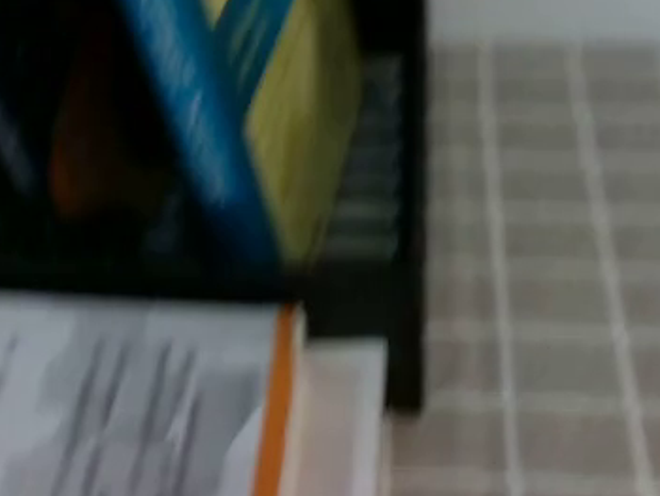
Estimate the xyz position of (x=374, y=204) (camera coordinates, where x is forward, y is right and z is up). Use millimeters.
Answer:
(546, 21, 21)

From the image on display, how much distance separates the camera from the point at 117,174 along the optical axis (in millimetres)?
494

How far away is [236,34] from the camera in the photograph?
0.399 m

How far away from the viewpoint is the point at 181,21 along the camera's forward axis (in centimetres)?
36.0

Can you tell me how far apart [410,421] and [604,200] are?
164 mm

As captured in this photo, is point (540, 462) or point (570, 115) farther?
point (570, 115)

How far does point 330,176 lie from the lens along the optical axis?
1.755ft

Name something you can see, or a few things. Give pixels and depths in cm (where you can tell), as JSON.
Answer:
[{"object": "stand", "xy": [402, 212]}, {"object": "book", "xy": [25, 474], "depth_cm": 37.4}]

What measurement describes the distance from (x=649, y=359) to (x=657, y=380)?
0.011 meters

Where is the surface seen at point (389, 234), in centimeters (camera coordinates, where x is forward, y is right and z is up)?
(53.2, 2.8, 0.6)

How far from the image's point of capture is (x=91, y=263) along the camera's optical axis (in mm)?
403

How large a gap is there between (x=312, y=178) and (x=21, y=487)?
0.188 metres

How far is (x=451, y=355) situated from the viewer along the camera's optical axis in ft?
1.572

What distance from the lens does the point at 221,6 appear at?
1.260ft

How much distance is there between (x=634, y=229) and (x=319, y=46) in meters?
0.169

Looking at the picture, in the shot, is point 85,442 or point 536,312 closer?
point 85,442

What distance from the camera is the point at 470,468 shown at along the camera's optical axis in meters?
0.438
